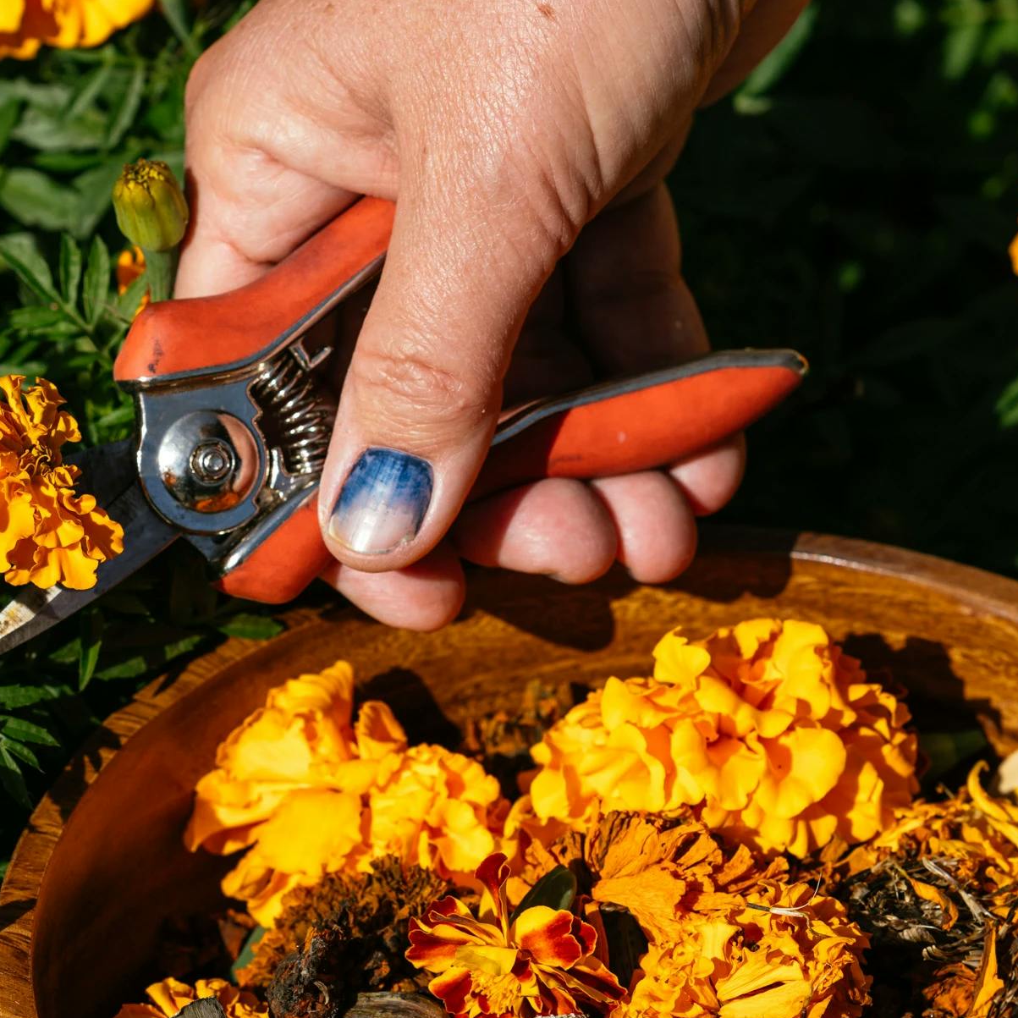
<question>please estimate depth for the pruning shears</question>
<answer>It's roughly 0.646 m from the lens.</answer>
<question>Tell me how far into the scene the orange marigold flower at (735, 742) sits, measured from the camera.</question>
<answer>Somewhere near 0.628 m.</answer>
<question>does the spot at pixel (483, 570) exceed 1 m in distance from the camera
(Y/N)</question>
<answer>N.</answer>
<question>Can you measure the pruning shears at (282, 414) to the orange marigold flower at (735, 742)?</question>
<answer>My estimate is 0.112 m.</answer>
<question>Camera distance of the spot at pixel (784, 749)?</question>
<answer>Somewhere near 0.627 m.</answer>
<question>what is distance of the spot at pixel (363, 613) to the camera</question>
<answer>I'd say 0.673 m.</answer>
